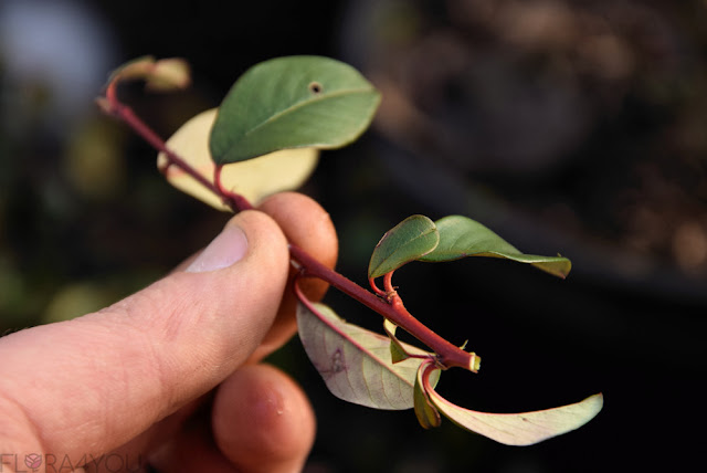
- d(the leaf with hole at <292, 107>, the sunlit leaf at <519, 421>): 8.7 centimetres.
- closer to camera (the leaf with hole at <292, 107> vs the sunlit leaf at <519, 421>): The sunlit leaf.
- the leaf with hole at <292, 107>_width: 2.1 centimetres.
